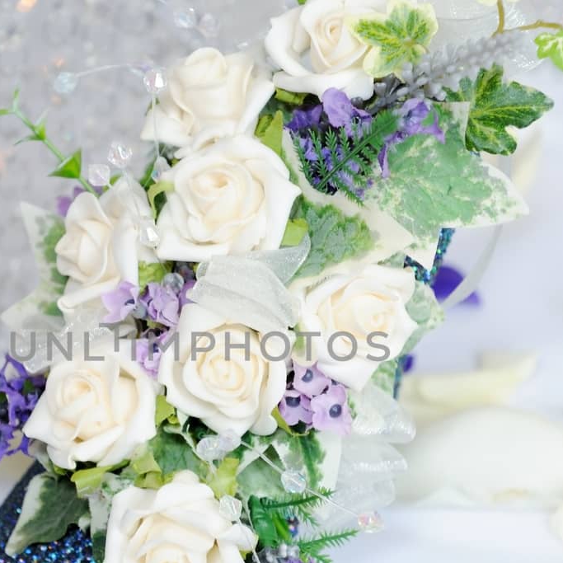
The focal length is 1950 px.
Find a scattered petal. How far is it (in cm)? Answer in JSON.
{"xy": [500, 460], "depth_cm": 67.1}
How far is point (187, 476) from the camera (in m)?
0.546
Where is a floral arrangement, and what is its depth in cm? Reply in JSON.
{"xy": [255, 328], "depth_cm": 54.0}
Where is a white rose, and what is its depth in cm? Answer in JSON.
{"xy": [175, 546], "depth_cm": 53.6}
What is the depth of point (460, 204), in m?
0.547
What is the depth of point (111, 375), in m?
0.542
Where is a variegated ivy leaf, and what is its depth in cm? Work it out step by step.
Pixel: (444, 184)
Edges: (377, 183), (521, 199)
Apparent size = sqrt((521 - 377)^2 + (199 - 183)^2) = 145 px
Physical size ≈ 4.1 cm
Distance = focal length * physical size / apparent size = 1950 * 4.1 / 145 = 55.1 cm
